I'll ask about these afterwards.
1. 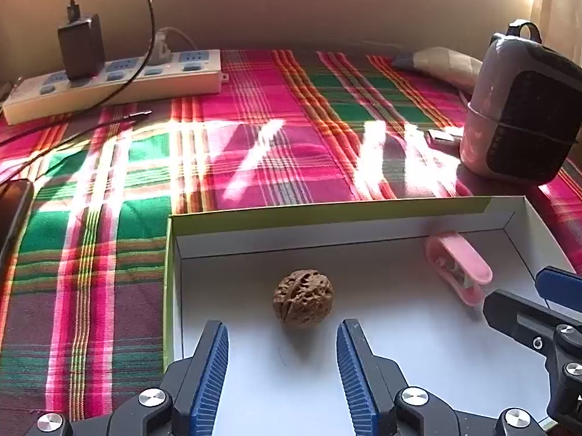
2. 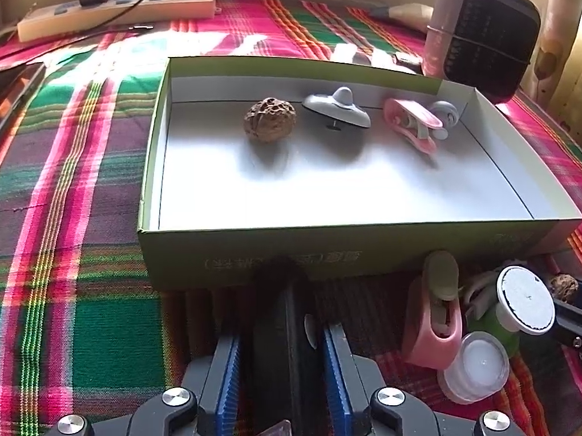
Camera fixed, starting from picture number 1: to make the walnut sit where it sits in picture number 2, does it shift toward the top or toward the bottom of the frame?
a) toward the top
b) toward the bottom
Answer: a
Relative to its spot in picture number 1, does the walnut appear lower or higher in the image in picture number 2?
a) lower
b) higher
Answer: b
